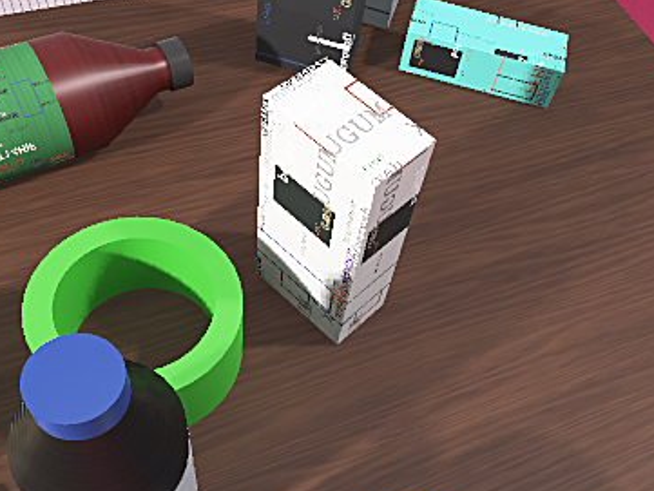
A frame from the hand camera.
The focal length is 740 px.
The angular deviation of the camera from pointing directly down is 36°.
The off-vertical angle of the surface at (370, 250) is 0°.
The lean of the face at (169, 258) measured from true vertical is 0°.
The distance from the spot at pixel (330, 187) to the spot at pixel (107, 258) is 13.4 centimeters.
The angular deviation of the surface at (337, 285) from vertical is 0°.
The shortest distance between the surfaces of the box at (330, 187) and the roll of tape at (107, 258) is 2.6 centimeters.
